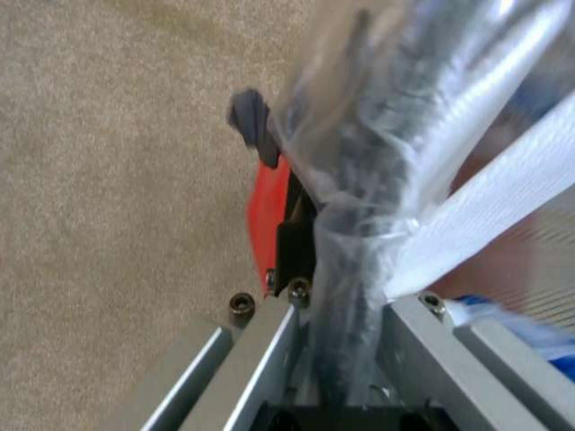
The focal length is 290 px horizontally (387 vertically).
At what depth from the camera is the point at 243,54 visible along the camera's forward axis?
0.50 meters

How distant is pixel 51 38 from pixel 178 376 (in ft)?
1.63

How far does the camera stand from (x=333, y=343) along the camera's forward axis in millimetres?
91

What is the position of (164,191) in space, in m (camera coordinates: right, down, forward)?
(-0.175, -0.025, 0.419)

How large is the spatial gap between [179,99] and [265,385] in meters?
0.44

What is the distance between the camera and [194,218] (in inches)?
16.86

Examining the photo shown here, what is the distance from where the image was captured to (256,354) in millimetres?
75

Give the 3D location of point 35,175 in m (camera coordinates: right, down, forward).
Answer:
(-0.321, -0.038, 0.371)

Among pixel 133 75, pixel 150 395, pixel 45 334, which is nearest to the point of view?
pixel 150 395

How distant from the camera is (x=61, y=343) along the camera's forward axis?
35.1cm

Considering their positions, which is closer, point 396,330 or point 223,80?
point 396,330

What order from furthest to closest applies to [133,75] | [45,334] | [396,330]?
1. [133,75]
2. [45,334]
3. [396,330]

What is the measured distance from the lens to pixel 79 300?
36.4 centimetres

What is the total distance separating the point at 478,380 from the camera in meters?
0.07

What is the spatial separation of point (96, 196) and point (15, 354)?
16.1cm

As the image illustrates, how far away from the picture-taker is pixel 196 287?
0.42 m

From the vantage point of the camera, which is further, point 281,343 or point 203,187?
point 203,187

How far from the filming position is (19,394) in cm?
33.3

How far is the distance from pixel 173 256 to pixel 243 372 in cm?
37.0

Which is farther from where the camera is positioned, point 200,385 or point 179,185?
point 179,185

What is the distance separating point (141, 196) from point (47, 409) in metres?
0.21

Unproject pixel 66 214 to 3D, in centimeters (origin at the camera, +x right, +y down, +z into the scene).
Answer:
(-28.3, -0.1, 37.5)

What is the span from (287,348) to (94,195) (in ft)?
1.31
